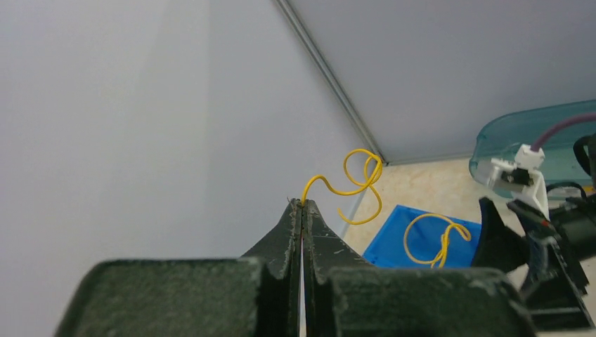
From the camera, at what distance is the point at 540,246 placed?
27.2 cm

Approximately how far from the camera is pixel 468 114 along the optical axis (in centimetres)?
84.4

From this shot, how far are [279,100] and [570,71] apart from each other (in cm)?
67.8

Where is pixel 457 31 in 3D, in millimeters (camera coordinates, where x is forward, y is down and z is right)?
(709, -324, 364)

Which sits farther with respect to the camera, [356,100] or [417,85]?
[356,100]

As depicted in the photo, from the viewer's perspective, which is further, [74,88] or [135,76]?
[135,76]

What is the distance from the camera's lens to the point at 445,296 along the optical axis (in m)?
0.032

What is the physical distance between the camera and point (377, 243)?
0.697m

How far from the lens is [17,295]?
1.488 feet

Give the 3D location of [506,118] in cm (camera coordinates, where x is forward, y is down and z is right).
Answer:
(77.4, -12.9, 52.4)

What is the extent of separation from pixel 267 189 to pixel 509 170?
0.575 metres

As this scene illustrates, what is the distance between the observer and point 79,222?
1.681 ft

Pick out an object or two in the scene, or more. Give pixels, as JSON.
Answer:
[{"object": "yellow cable", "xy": [352, 192]}]

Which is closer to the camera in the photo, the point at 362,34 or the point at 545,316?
the point at 545,316

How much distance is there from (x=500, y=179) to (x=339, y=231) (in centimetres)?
68.1

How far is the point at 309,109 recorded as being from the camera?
924 mm

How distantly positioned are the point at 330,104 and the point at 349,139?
5.46 inches

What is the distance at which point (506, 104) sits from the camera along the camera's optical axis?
0.775 meters
